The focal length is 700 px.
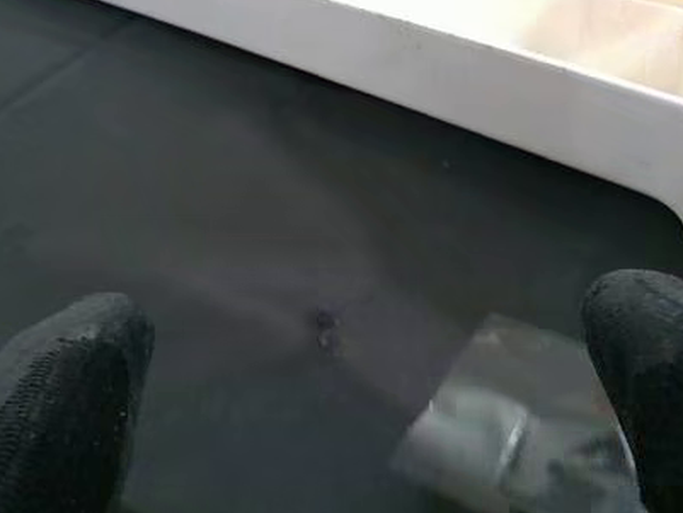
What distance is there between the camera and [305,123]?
237 mm

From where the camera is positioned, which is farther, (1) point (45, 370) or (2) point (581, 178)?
(2) point (581, 178)

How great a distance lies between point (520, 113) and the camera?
206mm

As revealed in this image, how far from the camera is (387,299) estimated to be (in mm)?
185

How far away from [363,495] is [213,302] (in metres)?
0.068

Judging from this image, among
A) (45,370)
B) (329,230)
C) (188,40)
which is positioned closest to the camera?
(45,370)

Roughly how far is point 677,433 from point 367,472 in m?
0.084

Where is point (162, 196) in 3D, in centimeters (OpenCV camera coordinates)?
(-5.7, -1.9, 21.8)

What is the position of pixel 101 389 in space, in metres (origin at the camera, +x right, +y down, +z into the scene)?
(-0.027, 0.015, 0.079)

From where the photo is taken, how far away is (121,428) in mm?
86

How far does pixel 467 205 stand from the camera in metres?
0.207

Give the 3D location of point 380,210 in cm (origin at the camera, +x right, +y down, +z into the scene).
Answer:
(1.2, -1.4, 20.8)

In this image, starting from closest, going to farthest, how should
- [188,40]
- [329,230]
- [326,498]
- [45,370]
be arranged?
[45,370]
[326,498]
[329,230]
[188,40]

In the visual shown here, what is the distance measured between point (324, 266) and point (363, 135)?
5.8 cm

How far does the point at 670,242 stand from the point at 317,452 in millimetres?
114

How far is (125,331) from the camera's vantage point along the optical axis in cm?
8.8

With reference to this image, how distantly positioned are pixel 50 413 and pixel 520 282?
14.0 centimetres

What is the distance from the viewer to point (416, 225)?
0.664 ft

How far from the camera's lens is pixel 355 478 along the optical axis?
0.491 ft

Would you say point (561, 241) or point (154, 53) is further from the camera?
point (154, 53)

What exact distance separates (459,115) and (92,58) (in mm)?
152

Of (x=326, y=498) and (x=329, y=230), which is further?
(x=329, y=230)

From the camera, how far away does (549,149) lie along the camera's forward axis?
20.7cm
